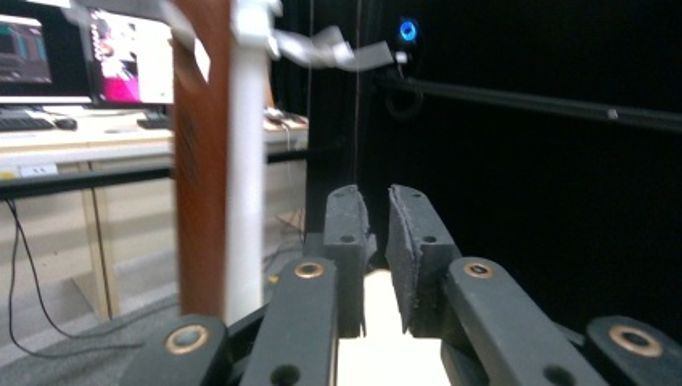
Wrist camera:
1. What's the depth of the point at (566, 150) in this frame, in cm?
The camera is 103.9 cm from the point at (566, 150).
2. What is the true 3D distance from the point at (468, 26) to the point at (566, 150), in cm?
Roughly 52.1 cm.
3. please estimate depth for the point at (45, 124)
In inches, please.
47.1 in from the camera.
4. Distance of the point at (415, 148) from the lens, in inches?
It's 56.3 in away.
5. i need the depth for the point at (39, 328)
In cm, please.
Maybe 128.7 cm.
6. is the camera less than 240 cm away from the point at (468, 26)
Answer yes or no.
Yes.
